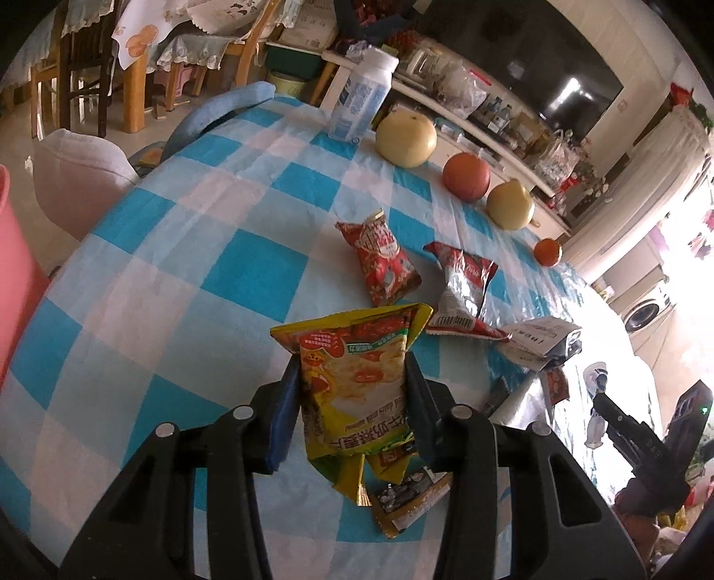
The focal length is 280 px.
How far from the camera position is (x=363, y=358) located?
0.109 meters

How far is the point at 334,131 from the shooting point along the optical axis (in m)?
0.310

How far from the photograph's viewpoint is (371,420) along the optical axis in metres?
0.094

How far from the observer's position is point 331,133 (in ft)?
1.027

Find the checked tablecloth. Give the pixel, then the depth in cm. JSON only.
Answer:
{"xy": [156, 268], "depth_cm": 13.5}

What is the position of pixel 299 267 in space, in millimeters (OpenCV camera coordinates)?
(-36, -16, 180)

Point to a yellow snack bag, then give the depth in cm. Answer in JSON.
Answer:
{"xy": [353, 370], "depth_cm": 10.5}

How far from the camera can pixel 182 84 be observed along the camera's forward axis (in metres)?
0.973

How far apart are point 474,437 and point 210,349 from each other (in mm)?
126

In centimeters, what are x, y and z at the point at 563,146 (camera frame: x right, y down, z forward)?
(116.2, -80.0, 100.4)

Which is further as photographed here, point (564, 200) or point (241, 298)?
point (564, 200)

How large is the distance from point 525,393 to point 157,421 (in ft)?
0.767

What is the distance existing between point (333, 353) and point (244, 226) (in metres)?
0.121

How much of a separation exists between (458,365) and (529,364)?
6.3 cm

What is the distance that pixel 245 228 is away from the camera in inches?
7.08

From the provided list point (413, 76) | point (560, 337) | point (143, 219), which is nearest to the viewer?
point (143, 219)

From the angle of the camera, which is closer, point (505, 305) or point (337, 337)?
point (337, 337)

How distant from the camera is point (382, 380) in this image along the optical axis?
0.337 ft

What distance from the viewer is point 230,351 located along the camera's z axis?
0.431 ft
